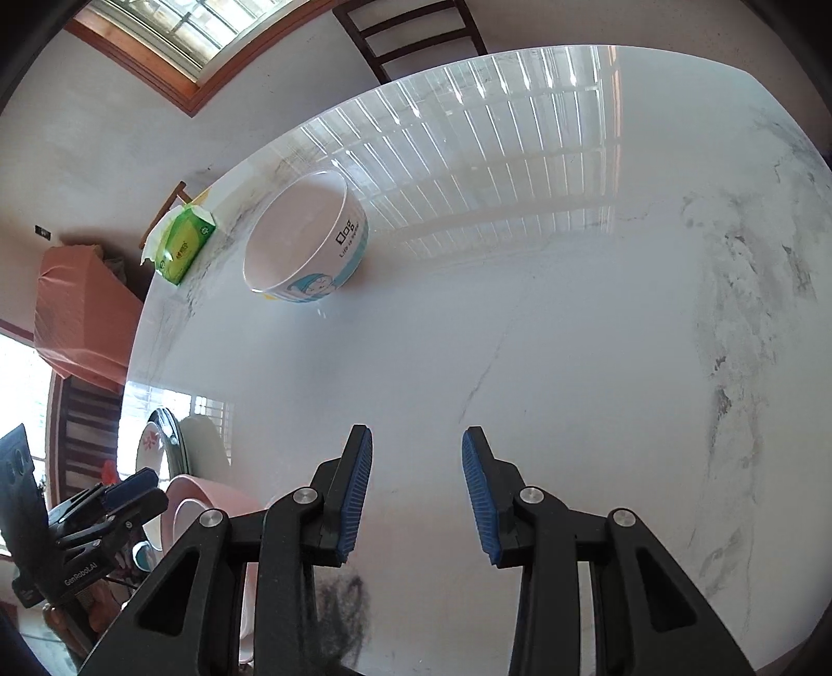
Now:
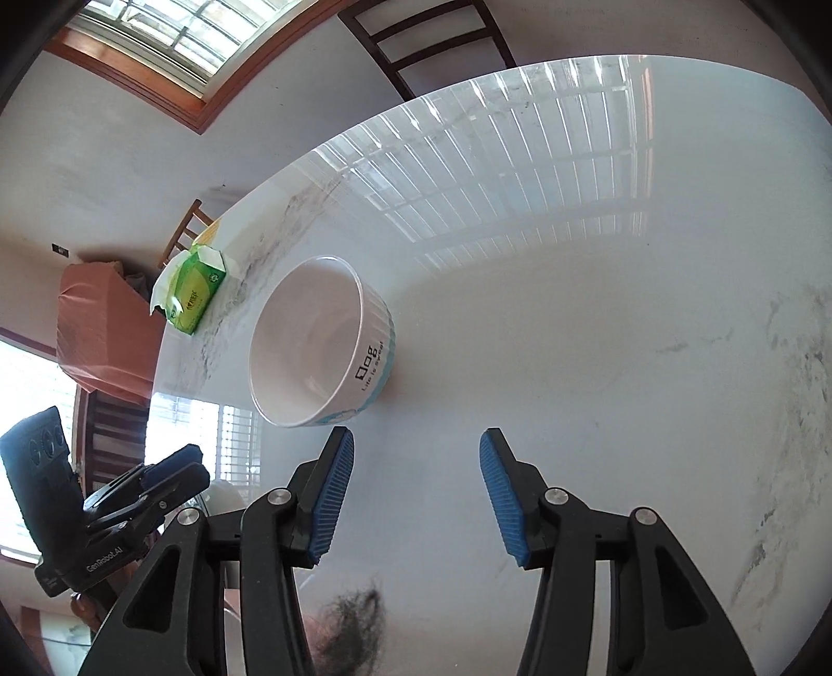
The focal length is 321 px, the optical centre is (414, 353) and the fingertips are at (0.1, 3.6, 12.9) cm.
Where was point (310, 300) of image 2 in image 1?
[301, 211]
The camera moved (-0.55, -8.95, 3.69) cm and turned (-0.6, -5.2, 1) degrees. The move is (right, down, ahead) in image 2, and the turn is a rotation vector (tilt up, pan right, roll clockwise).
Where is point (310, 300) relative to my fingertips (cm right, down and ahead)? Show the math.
Same point in image 1: (301, 211)
Lens distortion: too large to triangulate
Depth by eye ≈ 22.8 cm
Right of the camera ≈ -7.8 cm
Down from the camera ≈ -4.0 cm
Offset = (right, down, depth) - fingertips = (-7.8, -4.0, 22.8) - (0.1, 3.6, 12.9) = (-7.9, -7.6, 9.9) cm
Between the fingers? no
